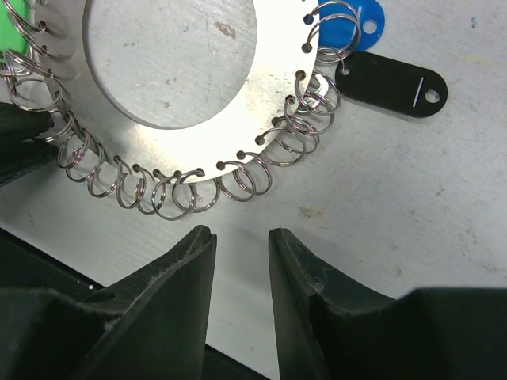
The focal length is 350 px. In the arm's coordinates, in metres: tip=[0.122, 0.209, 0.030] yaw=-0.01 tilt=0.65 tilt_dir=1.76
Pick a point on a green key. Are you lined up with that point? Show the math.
Green key: pixel (1, 39)
Spot straight below the gripper: (249, 211)
Offset right in the image ≈ -0.125 m
Offset up in the image ≈ 0.086 m
Image right, in the arm's axes = (cos(yaw), sin(yaw)) = (cos(-0.01), sin(-0.01)) = (1.000, -0.010)
Image up, in the arm's axes = (-sin(yaw), cos(yaw)) = (0.010, 1.000)
Move = offset right · image right + offset up · image up = -0.125 · (1.000, -0.010) + 0.086 · (0.010, 1.000) = (-0.124, 0.087) m
New position = tip + move = (0.122, 0.209) + (-0.124, 0.087) = (-0.002, 0.296) m
Distance to move = √((-0.124)² + 0.087²) = 0.151 m
Lined up (within 0.02 m)? 0.151 ≥ 0.02, so no
